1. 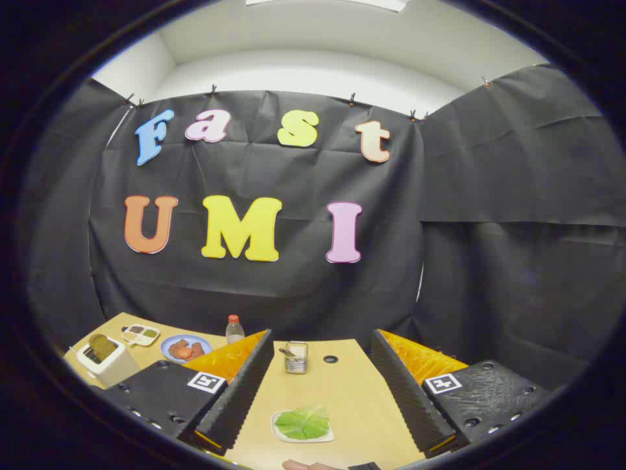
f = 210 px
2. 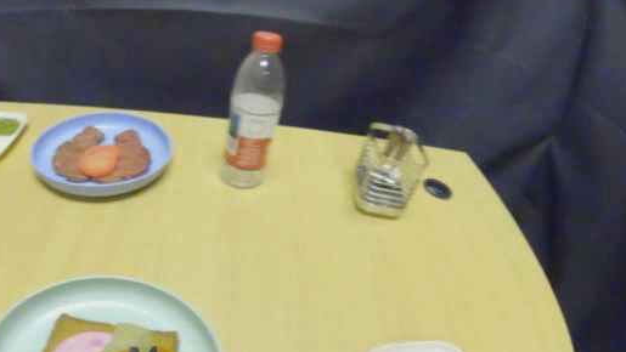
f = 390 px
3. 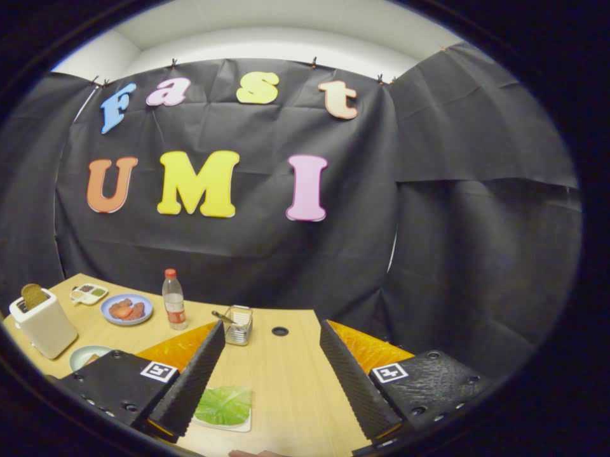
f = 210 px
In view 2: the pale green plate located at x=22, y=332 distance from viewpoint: 23.9 centimetres
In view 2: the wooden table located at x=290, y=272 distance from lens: 42.4 centimetres
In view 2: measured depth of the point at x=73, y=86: 68.6 centimetres
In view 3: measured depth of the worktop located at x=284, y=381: 34.0 centimetres
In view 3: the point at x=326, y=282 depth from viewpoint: 89.4 centimetres
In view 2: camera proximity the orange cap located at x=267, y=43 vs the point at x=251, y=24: the orange cap located at x=267, y=43
